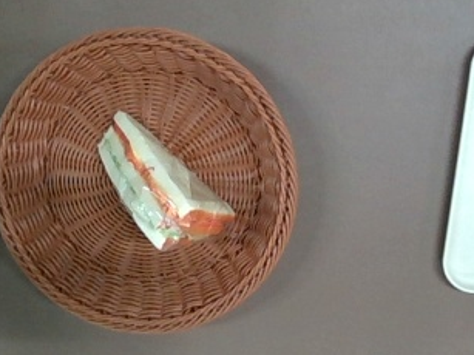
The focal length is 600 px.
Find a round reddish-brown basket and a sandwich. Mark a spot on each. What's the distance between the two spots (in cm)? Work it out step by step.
Round reddish-brown basket: pixel (48, 241), depth: about 60.1 cm
Sandwich: pixel (162, 184), depth: about 51.2 cm
Difference in the image plane: about 14.4 cm
Depth difference = 60.1 - 51.2 = 8.9 cm
Straight-line distance = sqrt(difference in the image plane^2 + depth difference^2) = sqrt(14.4^2 + 8.9^2) = 16.9 cm
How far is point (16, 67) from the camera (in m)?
0.606
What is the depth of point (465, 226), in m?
0.622
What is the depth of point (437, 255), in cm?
63.0
